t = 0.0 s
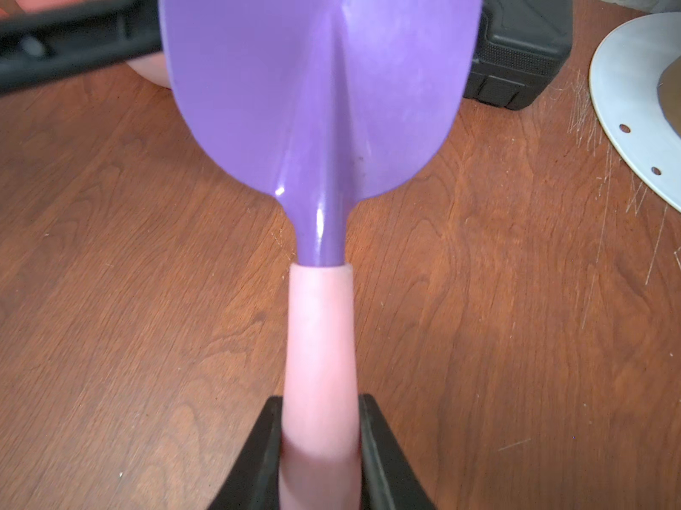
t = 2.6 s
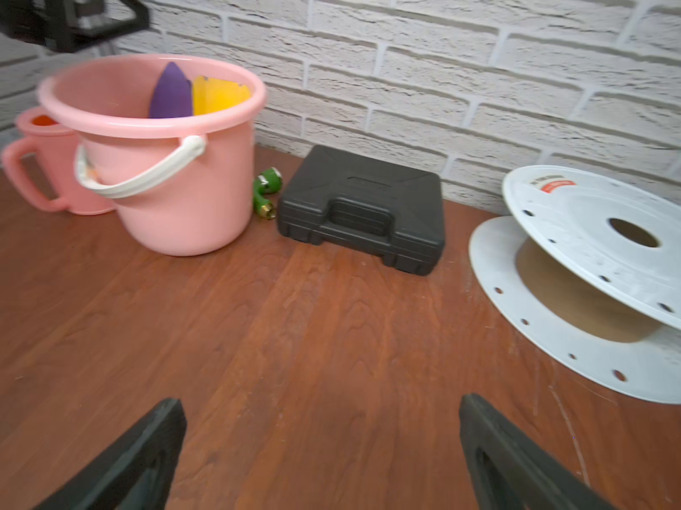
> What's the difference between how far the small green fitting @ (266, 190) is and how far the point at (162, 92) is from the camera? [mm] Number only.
113
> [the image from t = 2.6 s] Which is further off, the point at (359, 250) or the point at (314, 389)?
point at (359, 250)
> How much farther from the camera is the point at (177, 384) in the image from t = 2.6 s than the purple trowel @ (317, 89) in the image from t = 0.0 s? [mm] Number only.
193
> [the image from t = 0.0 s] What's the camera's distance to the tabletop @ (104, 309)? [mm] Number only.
213
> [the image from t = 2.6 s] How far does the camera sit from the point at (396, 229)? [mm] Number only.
384
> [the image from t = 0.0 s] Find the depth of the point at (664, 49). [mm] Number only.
336
